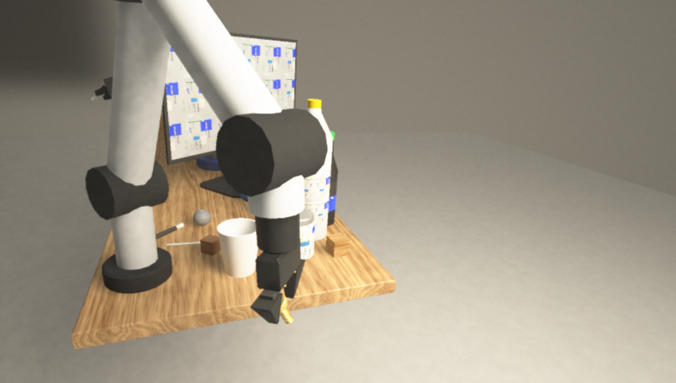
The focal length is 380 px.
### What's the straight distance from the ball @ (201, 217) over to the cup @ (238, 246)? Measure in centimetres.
24.7

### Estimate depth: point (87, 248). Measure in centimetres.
218.0

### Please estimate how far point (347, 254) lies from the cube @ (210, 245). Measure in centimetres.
28.7

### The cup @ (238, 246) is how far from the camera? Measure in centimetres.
68.1

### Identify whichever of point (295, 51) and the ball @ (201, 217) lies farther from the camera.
point (295, 51)

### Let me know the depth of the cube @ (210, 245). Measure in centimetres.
77.3

